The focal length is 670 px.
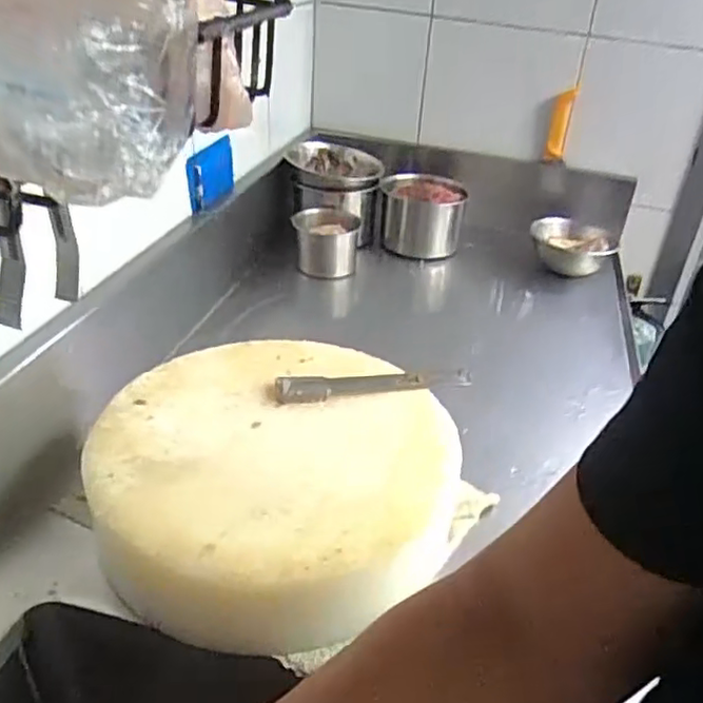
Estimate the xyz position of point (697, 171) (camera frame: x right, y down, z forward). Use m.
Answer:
(0.715, -0.372, 1.362)

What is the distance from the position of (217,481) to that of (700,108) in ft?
4.14

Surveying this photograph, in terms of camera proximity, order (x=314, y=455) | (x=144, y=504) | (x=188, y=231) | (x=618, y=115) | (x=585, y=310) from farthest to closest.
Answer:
(x=618, y=115) → (x=585, y=310) → (x=188, y=231) → (x=314, y=455) → (x=144, y=504)

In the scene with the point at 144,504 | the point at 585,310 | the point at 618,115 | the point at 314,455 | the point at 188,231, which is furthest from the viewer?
the point at 618,115

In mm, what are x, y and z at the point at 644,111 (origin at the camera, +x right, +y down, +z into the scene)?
(591, -483, 1338)

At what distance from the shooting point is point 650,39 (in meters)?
1.26

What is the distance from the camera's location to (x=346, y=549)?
0.56m

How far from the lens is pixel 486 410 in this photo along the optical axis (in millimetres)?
885

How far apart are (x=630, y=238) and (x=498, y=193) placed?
0.31 metres

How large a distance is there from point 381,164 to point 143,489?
0.94 metres

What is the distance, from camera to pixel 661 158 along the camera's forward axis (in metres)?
1.39

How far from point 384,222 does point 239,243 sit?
0.930ft

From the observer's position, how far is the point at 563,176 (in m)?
1.40

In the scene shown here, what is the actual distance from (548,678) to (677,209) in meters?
1.34

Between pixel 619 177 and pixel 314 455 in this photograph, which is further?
pixel 619 177

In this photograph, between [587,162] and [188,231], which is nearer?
[188,231]

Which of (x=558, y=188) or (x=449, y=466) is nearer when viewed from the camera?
(x=449, y=466)

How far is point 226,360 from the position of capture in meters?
0.79

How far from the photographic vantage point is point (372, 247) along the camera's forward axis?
1.33 metres

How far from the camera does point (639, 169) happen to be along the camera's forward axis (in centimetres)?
135.5

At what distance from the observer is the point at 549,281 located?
1249 millimetres

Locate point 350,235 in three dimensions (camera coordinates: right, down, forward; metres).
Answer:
(-0.001, -0.200, 1.173)

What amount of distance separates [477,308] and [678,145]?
0.60m
